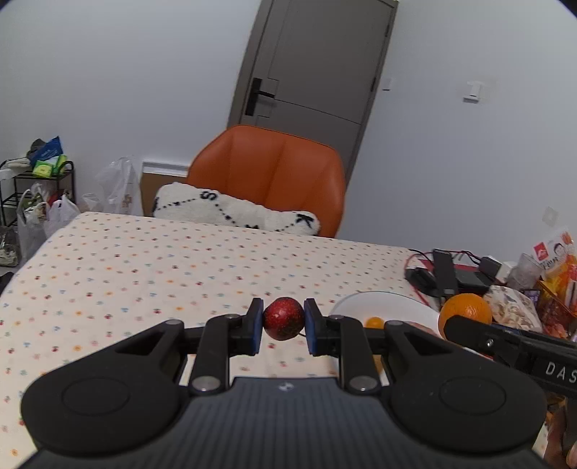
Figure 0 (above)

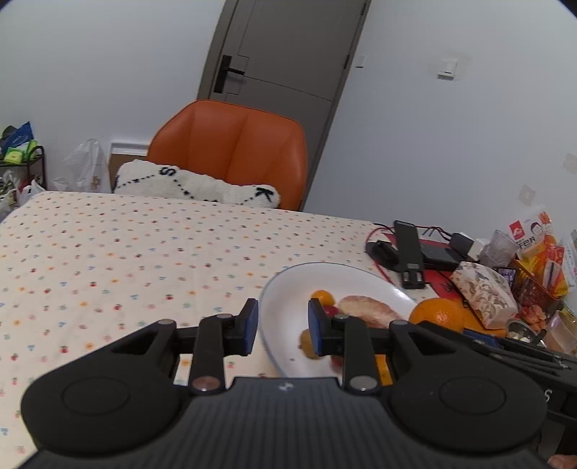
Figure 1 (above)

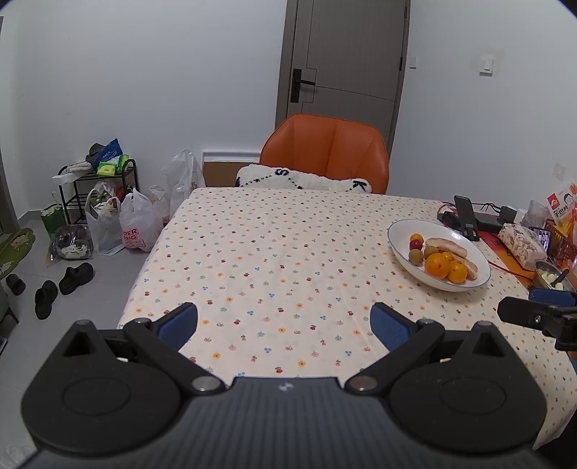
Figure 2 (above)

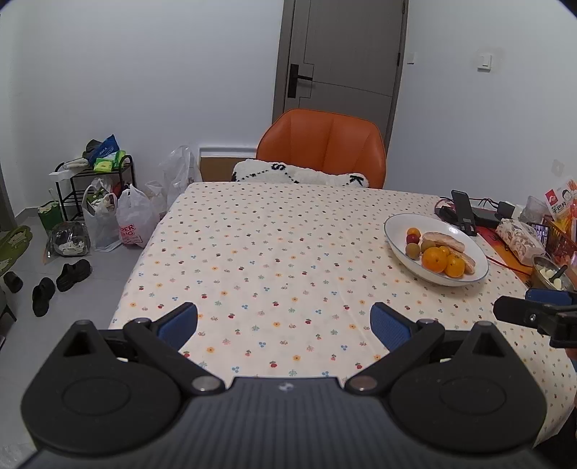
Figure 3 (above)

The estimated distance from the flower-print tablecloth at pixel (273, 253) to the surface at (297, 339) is 0.161 m.
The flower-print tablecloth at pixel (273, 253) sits 0.412 m from the camera.
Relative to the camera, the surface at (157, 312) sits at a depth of 0.289 m.
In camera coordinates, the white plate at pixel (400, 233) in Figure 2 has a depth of 0.472 m.
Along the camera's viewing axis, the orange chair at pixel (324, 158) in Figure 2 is 0.991 m out.
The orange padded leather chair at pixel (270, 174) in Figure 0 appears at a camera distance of 0.814 m.
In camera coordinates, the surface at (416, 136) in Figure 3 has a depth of 1.497 m.
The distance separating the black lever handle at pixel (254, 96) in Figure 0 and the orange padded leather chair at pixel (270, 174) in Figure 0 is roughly 0.908 m.
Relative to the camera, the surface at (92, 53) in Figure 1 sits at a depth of 0.952 m.
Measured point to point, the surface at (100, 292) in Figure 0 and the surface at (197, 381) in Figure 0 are 0.274 m apart.
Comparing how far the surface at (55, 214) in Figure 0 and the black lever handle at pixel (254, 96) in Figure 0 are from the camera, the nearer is the surface at (55, 214) in Figure 0.
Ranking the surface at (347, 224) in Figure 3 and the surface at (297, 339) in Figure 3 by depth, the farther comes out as the surface at (347, 224) in Figure 3.
